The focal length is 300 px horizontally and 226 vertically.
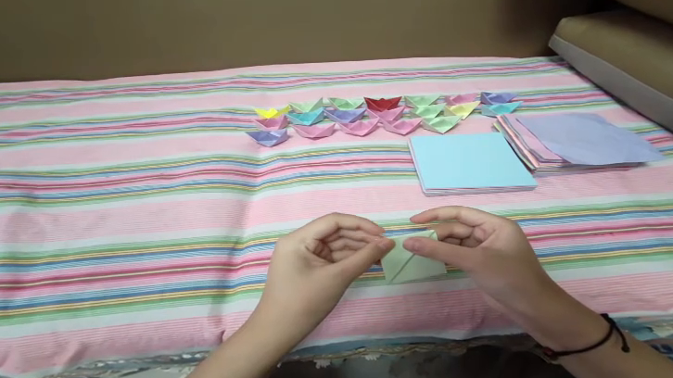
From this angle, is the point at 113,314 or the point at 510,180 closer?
the point at 113,314

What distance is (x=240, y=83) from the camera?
631mm

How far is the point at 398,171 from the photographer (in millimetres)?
421

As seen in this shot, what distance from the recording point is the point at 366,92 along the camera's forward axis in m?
0.534

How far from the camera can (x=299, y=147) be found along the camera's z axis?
1.523 ft

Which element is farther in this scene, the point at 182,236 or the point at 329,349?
the point at 329,349

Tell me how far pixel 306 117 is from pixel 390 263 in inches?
14.67

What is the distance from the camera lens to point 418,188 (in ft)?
1.269

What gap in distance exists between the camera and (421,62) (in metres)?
0.606

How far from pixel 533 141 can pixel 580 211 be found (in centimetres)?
13.4

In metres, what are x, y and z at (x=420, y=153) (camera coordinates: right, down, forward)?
(0.134, -0.075, 0.452)

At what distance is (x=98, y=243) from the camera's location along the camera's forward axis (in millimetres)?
366

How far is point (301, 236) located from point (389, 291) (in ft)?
0.478

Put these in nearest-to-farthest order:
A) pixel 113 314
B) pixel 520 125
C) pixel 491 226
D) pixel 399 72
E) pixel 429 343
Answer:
pixel 491 226 < pixel 113 314 < pixel 520 125 < pixel 429 343 < pixel 399 72

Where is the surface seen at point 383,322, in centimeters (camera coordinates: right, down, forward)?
(4.7, 16.9, 29.7)

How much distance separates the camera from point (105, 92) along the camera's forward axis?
2.139 ft

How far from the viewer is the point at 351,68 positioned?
2.096 ft

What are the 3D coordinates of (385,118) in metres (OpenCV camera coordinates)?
(0.084, -0.158, 0.482)

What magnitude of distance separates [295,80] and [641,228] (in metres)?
0.636

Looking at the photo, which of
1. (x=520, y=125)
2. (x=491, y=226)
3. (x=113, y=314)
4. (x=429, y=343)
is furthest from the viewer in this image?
(x=429, y=343)

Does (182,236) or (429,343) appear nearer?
(182,236)

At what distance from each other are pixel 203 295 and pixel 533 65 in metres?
0.813

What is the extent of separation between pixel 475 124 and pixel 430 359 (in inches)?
24.15
